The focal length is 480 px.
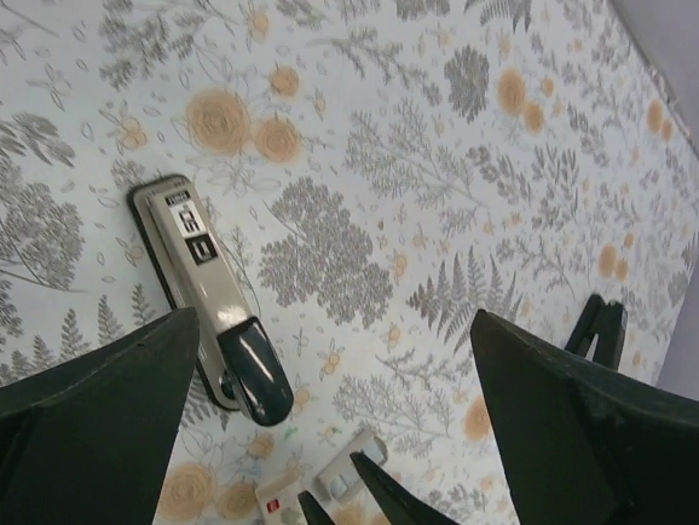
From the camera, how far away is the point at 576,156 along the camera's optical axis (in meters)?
0.519

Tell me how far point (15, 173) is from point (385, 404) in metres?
0.304

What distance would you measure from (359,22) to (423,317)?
0.781 ft

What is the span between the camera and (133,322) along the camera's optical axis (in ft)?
0.901

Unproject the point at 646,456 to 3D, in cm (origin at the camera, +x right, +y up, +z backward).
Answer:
(4.2, -2.7, -6.7)

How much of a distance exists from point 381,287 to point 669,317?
1.822 feet

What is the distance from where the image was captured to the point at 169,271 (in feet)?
0.841

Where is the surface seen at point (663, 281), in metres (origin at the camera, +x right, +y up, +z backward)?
(0.447, -0.027, -0.678)

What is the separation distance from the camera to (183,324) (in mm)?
136

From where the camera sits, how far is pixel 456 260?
42.7cm

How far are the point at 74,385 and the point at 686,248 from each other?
836 mm

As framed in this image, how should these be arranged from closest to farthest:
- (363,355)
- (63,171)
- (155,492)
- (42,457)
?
1. (42,457)
2. (155,492)
3. (63,171)
4. (363,355)

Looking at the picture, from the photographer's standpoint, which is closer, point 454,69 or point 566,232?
point 454,69

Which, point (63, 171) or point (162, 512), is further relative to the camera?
point (162, 512)

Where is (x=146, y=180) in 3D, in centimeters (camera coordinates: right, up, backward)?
(-11.7, 4.7, -27.1)

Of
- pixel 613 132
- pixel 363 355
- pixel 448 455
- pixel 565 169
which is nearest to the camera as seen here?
pixel 363 355

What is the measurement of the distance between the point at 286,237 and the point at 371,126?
109 mm

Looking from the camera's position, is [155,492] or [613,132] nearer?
[155,492]

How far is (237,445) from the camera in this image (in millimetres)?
322

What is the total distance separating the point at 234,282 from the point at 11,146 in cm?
13.0

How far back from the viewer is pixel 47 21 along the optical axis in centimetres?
23.6

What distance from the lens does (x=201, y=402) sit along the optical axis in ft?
0.995

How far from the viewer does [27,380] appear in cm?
8.8
